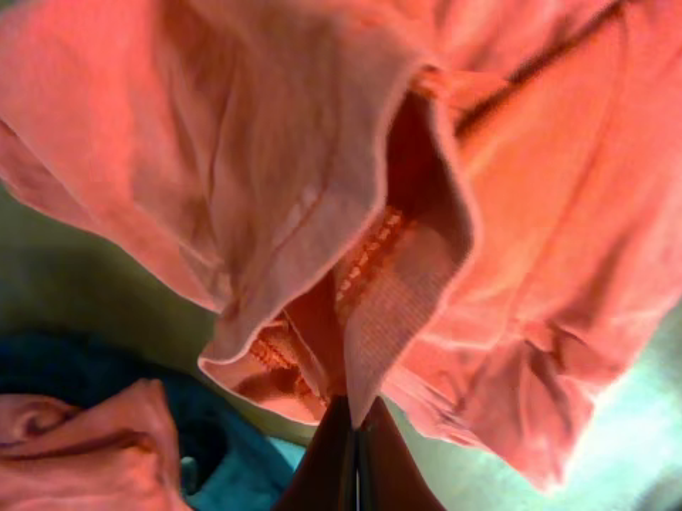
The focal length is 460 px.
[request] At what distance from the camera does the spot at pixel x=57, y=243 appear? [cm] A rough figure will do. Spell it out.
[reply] twenty-seven centimetres
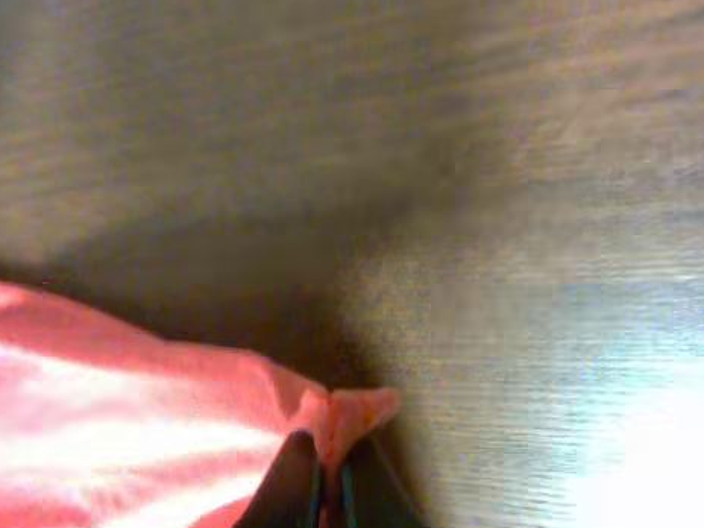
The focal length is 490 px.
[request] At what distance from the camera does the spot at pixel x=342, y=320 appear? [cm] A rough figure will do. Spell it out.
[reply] fourteen centimetres
